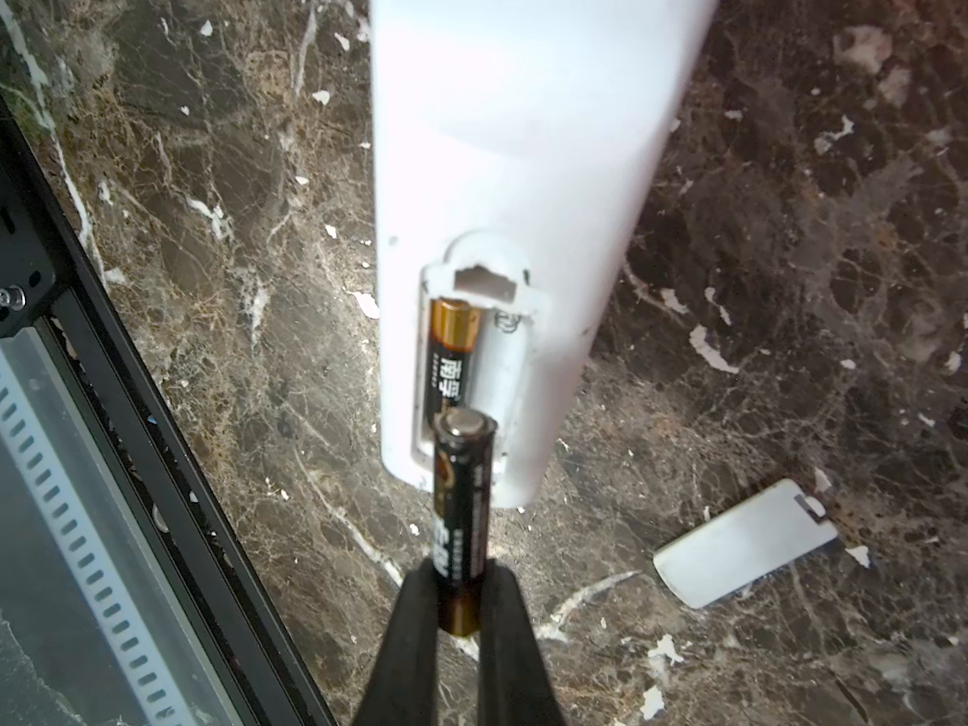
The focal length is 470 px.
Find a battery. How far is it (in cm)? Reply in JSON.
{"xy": [465, 431], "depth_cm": 8.2}
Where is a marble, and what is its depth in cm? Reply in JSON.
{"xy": [882, 234], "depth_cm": 15.6}
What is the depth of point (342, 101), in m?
0.206
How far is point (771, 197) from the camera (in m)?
0.164
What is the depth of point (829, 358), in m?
0.165
